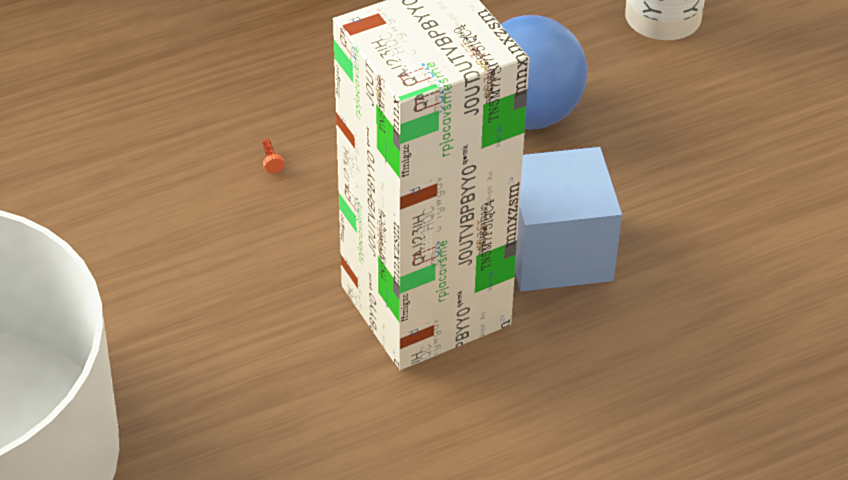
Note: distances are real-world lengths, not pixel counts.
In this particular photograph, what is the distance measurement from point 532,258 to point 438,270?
0.268 feet

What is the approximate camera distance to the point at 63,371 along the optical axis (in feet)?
3.151

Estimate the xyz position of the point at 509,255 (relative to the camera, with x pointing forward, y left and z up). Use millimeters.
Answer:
(948, -44, -8)

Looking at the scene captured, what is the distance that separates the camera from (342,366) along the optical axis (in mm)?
970

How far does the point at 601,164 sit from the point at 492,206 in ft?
0.365

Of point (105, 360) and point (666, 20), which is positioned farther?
point (666, 20)

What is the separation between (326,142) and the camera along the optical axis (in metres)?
1.088

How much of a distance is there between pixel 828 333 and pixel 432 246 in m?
0.232

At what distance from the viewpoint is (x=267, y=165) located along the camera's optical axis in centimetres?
106.3

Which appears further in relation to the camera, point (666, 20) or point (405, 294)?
point (666, 20)

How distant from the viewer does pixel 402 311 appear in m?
0.935

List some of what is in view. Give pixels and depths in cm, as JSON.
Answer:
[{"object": "bolt", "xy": [272, 158], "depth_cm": 106.1}, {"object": "block", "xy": [566, 220], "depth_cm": 97.2}]

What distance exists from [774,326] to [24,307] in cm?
39.9

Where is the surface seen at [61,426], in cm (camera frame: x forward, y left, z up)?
(83.4, 16.5, -8.5)

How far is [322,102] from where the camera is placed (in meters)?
1.112

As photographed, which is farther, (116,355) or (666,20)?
(666,20)

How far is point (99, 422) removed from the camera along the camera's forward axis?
87.6 centimetres

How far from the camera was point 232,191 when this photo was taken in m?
1.059
